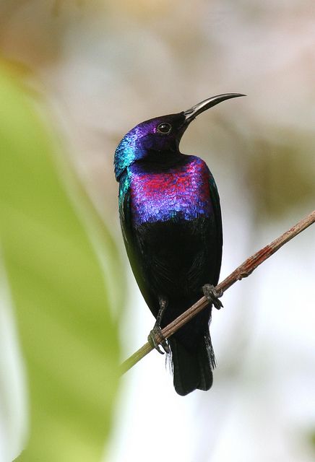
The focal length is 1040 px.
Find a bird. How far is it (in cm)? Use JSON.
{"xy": [173, 236], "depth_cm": 38.9}
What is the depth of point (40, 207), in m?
0.174
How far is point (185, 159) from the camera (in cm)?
39.4
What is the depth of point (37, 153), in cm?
17.4
